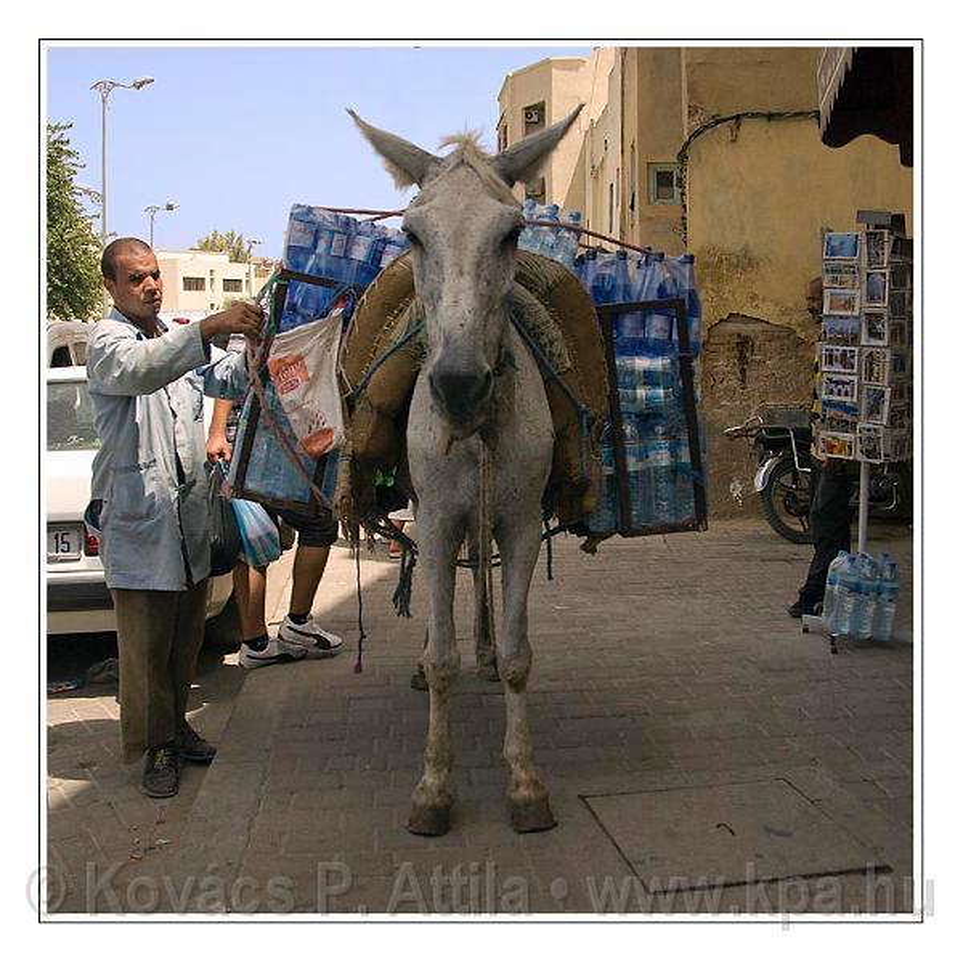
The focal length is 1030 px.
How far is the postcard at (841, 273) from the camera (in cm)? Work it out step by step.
Edge pixels: (822, 275), (859, 275)
Physical span ≈ 22.3 cm
Span in the image = 859 - 822 = 37 px
Depth = focal length · physical span / span in the image = 1030 · 22.3 / 37 = 620.8 cm
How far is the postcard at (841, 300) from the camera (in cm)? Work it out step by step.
Edge pixels: (823, 302), (860, 302)
Physical span ≈ 22.2 cm
Span in the image = 860 - 823 = 37 px
Depth = focal length · physical span / span in the image = 1030 · 22.2 / 37 = 618.0 cm
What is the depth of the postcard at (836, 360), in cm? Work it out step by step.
Edge pixels: (819, 360), (858, 360)
Physical span ≈ 24.0 cm
Span in the image = 858 - 819 = 39 px
Depth = focal length · physical span / span in the image = 1030 · 24.0 / 39 = 633.8 cm
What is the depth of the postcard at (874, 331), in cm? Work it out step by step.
Edge pixels: (875, 311), (875, 346)
Physical span ≈ 20.3 cm
Span in the image = 346 - 311 = 35 px
Depth = focal length · physical span / span in the image = 1030 · 20.3 / 35 = 597.4 cm
